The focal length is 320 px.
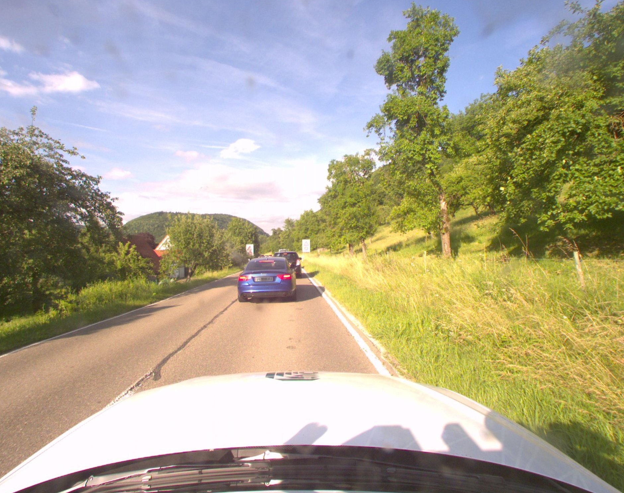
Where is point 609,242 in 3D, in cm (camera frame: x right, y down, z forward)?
(828, -9, 974)

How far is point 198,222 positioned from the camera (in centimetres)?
2910

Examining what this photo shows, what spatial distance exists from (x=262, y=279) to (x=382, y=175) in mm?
7043

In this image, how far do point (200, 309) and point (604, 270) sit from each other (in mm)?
9677

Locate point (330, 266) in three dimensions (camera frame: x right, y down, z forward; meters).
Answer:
(1.18, 1.34, 22.37)

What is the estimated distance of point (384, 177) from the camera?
44.8ft

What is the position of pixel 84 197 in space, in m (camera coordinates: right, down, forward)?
(-7.75, -1.61, 10.34)

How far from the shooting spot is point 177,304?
10219mm

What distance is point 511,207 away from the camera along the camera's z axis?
898 centimetres

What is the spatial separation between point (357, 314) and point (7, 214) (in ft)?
39.0

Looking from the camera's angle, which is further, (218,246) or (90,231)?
(218,246)

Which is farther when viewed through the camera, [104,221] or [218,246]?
[218,246]

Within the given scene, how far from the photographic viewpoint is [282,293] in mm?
9203

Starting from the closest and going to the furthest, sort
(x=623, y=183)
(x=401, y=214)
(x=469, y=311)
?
(x=469, y=311) < (x=623, y=183) < (x=401, y=214)

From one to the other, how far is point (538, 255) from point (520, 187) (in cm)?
219

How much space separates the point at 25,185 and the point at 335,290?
10.3 m

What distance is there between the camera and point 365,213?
2513 cm

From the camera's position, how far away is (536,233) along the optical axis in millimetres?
13256

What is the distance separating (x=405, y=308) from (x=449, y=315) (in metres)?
1.32

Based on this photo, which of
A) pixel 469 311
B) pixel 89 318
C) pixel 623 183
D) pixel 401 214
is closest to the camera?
pixel 469 311

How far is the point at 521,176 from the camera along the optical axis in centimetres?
790

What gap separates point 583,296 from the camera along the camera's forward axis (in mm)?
5242

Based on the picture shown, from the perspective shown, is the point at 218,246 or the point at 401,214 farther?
the point at 218,246
